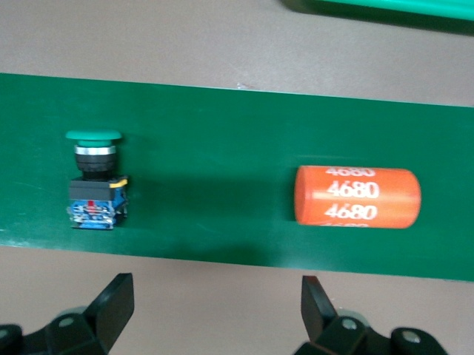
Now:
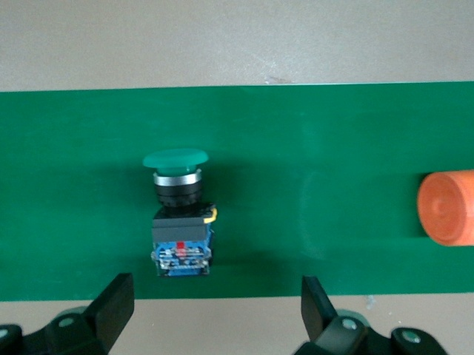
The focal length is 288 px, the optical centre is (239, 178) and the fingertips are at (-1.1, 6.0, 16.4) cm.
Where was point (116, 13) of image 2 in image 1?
[120, 20]
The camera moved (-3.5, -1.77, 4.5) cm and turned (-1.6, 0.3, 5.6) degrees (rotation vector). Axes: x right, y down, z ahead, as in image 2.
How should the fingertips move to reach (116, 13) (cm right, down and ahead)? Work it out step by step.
In image 1: (120, 20)
Lens distortion: small, but the shift is too small to rely on once the turn is undone
Estimated depth ≈ 23.8 cm
Right of the camera ≈ -10.3 cm
Down from the camera ≈ -13.9 cm
Offset = (right, down, depth) − fingertips = (-10.3, -13.9, 23.8) − (-1.1, 6.0, 16.4) = (-9.2, -19.9, 7.4) cm
Would the fingertips close on that exact spot? no
